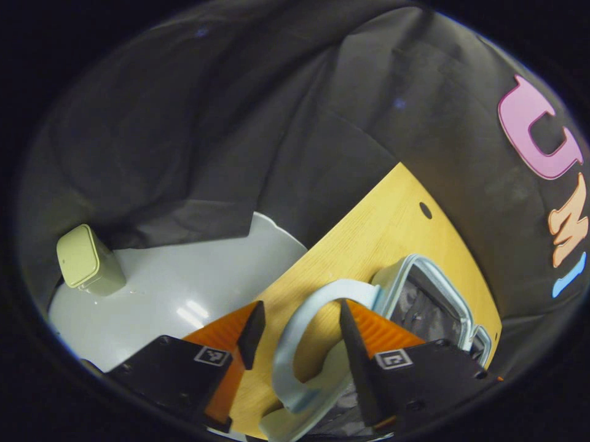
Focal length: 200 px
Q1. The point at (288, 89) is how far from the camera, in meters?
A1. Its depth is about 0.416 meters.

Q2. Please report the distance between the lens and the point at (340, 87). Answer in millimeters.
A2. Around 422 millimeters.

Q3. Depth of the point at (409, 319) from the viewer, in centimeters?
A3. Roughly 18.4 centimeters.

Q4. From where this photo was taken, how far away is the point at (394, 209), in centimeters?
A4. It's about 36.7 centimeters away.

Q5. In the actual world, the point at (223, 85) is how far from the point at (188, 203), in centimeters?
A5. About 46.5 centimeters.

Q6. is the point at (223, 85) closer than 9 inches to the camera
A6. No.

